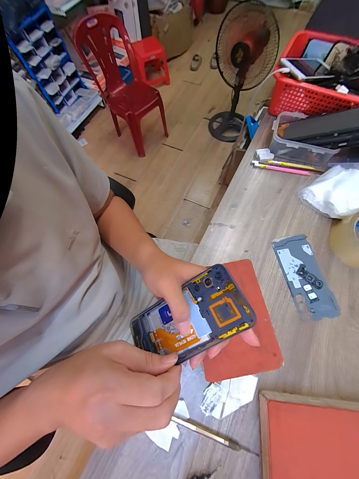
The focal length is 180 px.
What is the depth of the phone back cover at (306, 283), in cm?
34.1
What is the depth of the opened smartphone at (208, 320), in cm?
22.9
